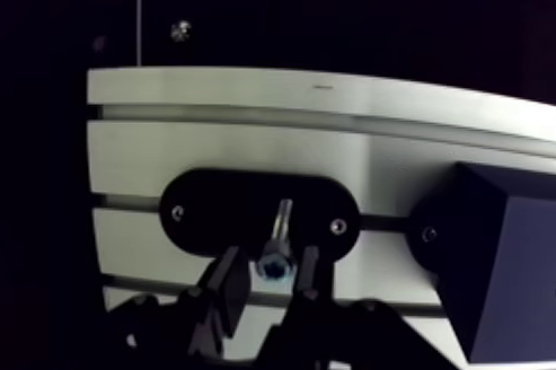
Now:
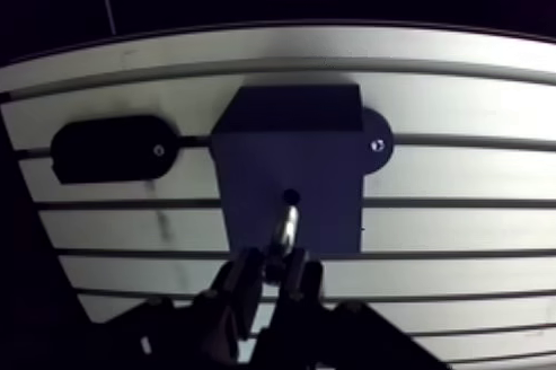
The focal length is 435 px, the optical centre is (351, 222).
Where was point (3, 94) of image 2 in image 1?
[93, 107]
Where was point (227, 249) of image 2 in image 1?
hidden
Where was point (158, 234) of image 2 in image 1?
hidden
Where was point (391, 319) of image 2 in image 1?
out of view
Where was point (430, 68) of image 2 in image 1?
out of view
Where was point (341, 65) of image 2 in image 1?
out of view
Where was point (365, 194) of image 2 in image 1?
hidden
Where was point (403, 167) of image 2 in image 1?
out of view
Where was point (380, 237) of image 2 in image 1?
hidden
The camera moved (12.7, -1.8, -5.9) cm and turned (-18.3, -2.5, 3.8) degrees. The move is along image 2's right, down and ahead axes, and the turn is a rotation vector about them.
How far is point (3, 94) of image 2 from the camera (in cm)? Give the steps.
Same point in image 1: (93, 107)
Lens distortion: too large to triangulate
Depth by eye ≈ 24.2 cm
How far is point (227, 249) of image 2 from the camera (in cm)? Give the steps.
Same point in image 1: hidden, so can't triangulate
Depth by eye ≈ 33.0 cm
